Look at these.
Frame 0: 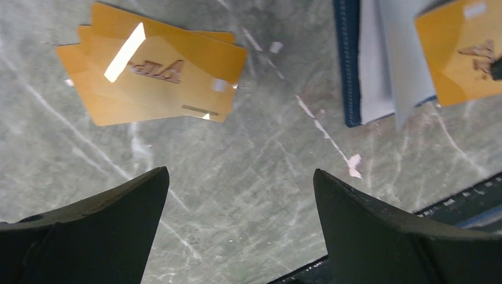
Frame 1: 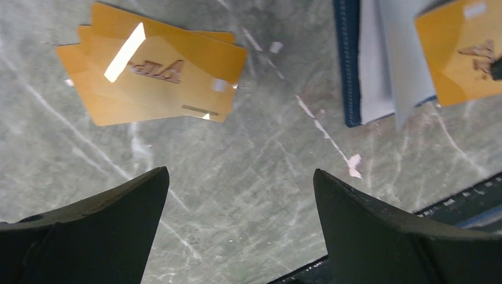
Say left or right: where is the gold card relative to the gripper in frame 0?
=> Left.
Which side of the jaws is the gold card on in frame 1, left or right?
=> Left.
